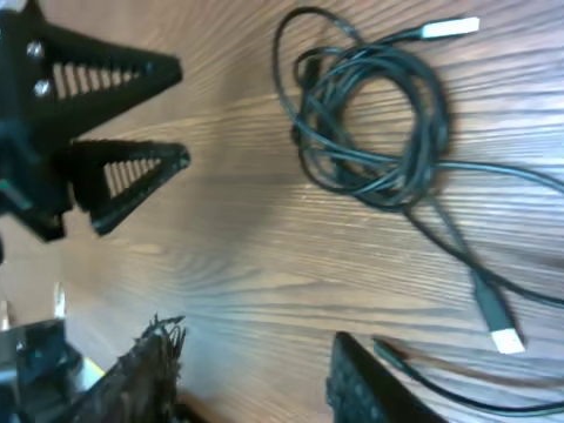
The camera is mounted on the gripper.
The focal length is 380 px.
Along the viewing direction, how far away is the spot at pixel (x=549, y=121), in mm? 211 mm
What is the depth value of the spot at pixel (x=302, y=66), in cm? 32.0 cm
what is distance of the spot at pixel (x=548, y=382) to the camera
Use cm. 22.0 cm
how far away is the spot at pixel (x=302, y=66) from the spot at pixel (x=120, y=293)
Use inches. 18.8 in
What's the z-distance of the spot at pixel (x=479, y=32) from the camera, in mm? 230 mm
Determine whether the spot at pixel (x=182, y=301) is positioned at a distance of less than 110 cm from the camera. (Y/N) Y
